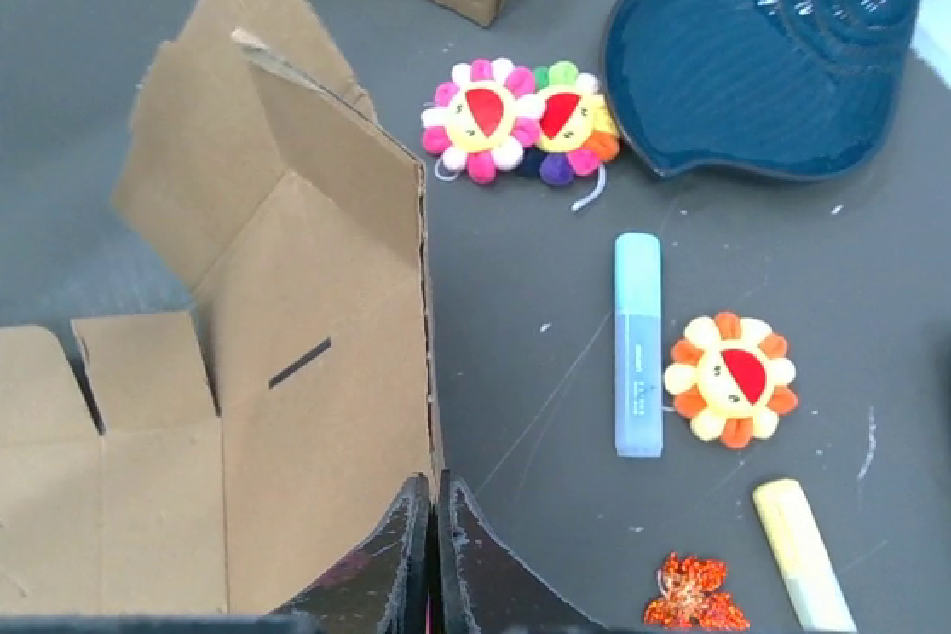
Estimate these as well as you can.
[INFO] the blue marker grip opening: 1 in.
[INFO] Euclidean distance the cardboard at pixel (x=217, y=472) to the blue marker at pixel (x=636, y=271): 9 in.
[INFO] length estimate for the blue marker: 5 in.
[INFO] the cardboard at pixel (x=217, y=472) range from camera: 13 in.
